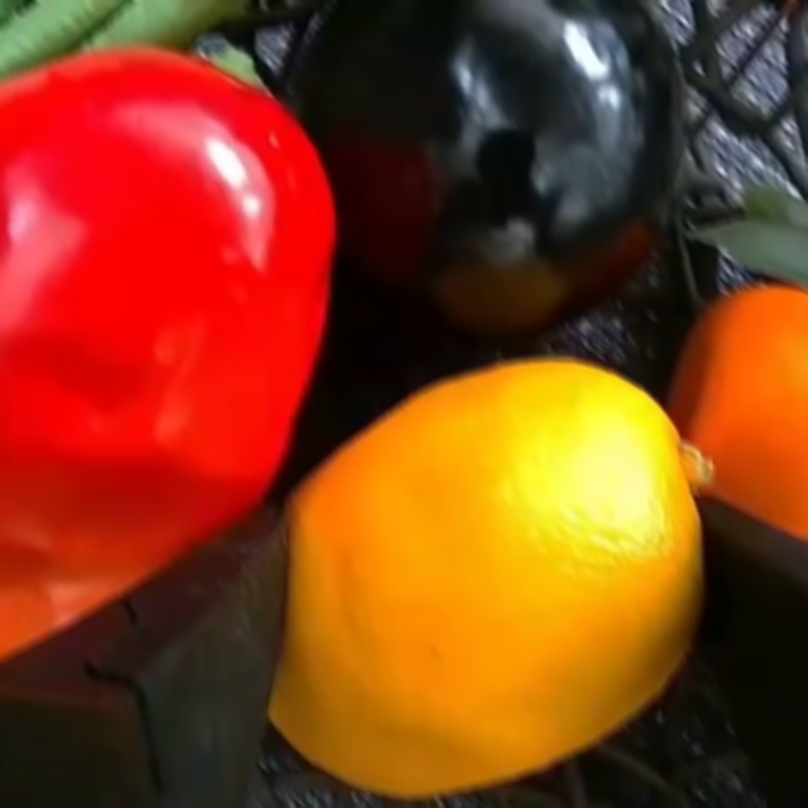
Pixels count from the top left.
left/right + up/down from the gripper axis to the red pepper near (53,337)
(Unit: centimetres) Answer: left 5.2 cm / up 3.4 cm
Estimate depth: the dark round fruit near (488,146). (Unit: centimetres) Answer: 9.3 cm
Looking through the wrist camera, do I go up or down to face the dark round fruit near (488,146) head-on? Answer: up
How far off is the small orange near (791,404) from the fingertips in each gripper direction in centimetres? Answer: right 4.4 cm / up 1.8 cm / forward 0.4 cm
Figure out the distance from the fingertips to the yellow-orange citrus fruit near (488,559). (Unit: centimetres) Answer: 2.4 cm
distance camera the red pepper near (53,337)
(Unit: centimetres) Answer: 8.0 cm
